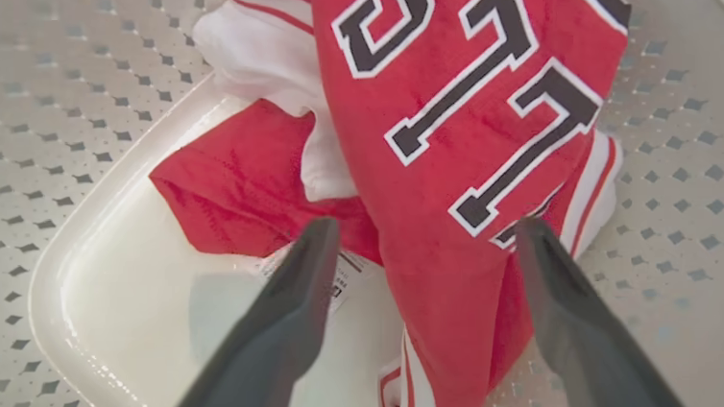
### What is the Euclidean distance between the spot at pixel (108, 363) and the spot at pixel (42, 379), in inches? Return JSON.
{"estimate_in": 1.1}

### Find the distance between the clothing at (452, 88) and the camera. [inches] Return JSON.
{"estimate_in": 5.7}

